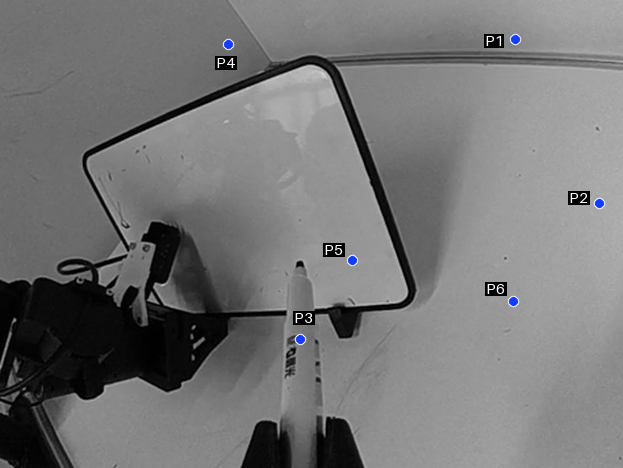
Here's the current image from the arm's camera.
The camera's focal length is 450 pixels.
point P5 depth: 0.353 m
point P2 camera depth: 0.343 m
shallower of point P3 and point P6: Point P3
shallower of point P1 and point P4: Point P1
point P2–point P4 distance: 0.723 m
